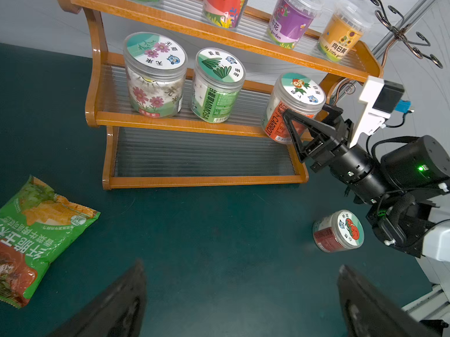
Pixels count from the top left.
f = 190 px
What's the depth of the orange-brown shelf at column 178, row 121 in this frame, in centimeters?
33

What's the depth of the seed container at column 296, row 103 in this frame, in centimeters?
29

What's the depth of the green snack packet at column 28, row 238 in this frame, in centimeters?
28

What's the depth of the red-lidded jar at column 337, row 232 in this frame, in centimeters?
44

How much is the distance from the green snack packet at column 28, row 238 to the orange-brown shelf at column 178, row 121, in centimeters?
27

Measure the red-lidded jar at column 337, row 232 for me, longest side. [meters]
0.12

